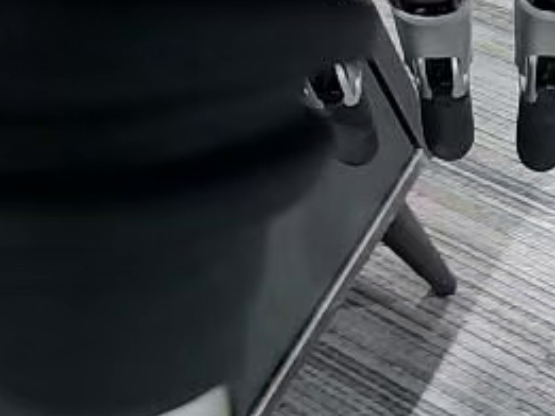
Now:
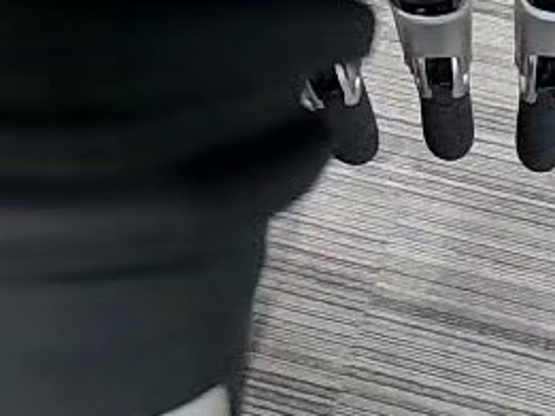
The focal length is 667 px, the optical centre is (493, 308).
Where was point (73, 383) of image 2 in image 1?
on the gripper
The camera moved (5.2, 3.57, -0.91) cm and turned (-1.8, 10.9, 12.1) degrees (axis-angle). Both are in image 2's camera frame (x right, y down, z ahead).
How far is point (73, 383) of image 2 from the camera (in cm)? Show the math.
Match in image 1: it moves with the camera, so can't triangulate
Depth by eye ≈ 7.0 cm
